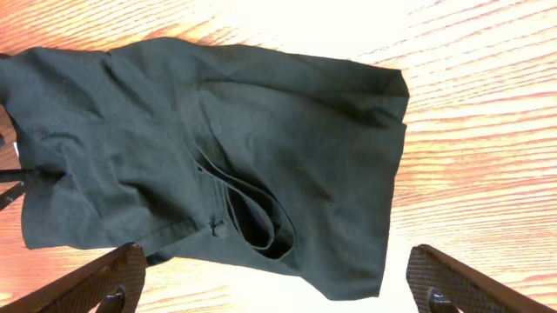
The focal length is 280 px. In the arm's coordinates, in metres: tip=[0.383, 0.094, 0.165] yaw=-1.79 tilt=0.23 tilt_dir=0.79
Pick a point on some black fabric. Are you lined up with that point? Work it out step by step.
Black fabric: at (219, 149)
Where the gripper would land: (313, 141)
Error right in the image: about -0.085 m
Error up in the image: about -0.012 m
Image right, in the arm's axes = (cos(yaw), sin(yaw)) = (cos(-1.79), sin(-1.79)) = (-0.217, -0.976)
Image up, in the arm's axes = (-sin(yaw), cos(yaw)) = (0.976, -0.217)
Move = error right * image right + error up * image up = -0.085 * (-0.217, -0.976) + (-0.012) * (0.976, -0.217) = (0.007, 0.086) m
New position = tip + move = (0.383, 0.094) + (0.007, 0.086) = (0.390, 0.180) m
Length of the move = sqrt(0.007^2 + 0.086^2) = 0.086 m
Lined up (within 0.02 m)? 0.086 >= 0.02, so no
